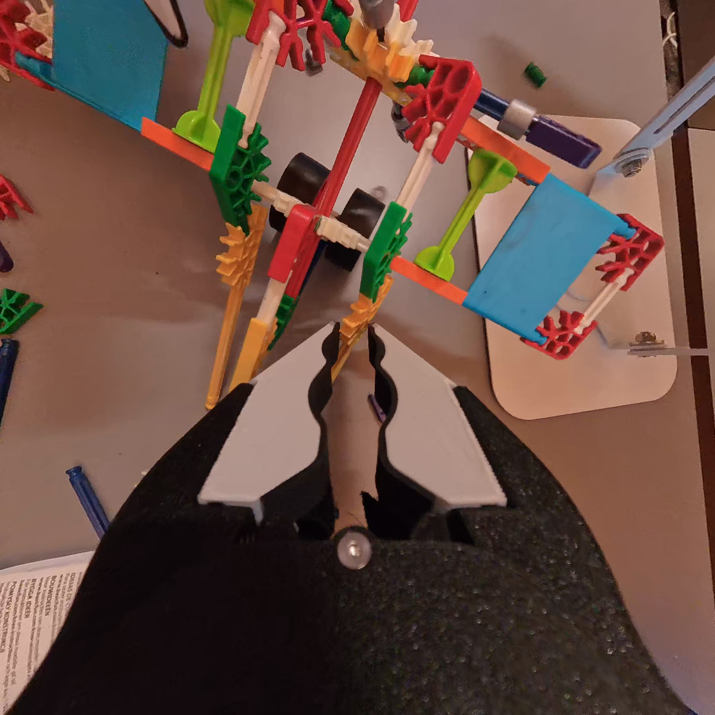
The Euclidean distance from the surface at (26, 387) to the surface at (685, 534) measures 47.3 cm.
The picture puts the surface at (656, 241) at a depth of 12.8 cm.
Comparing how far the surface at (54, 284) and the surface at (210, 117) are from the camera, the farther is the surface at (54, 284).
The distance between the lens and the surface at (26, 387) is 16.2 cm.
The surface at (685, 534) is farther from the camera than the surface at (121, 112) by 13.3 cm.
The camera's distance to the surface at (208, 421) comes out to 8.1 cm.
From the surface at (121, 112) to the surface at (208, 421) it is 12.4 cm.
